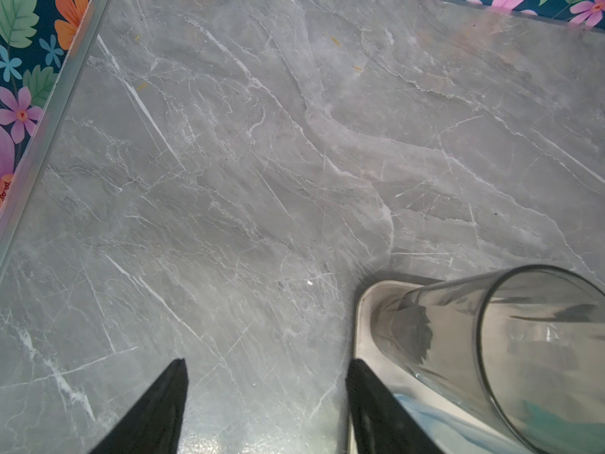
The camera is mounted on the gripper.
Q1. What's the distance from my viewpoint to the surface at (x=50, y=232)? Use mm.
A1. 227 mm

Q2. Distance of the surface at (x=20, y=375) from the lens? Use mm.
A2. 196 mm

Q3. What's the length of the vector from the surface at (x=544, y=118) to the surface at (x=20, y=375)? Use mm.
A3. 637 mm

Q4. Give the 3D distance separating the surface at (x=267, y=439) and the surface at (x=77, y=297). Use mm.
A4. 218 mm

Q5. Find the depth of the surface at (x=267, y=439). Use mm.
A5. 225 mm

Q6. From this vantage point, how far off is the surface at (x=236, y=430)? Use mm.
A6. 221 mm

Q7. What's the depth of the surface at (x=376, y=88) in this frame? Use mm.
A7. 339 mm

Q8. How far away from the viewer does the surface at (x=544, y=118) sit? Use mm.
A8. 370 mm

